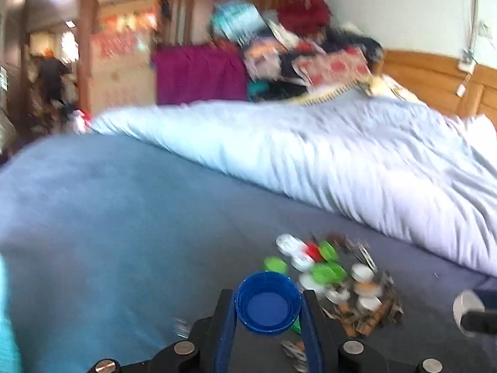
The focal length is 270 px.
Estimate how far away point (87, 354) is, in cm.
21.1
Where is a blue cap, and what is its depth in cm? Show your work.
Position in the image: (267, 303)
Edges: (235, 302), (301, 305)
Span in pixels = √((301 - 235)² + (305 - 302)²) = 66 px
True span ≈ 2.8 cm
Depth = focal length × true span / span in pixels = 270 × 2.8 / 66 = 11.5 cm
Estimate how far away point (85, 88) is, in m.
1.232
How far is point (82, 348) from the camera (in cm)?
21.5
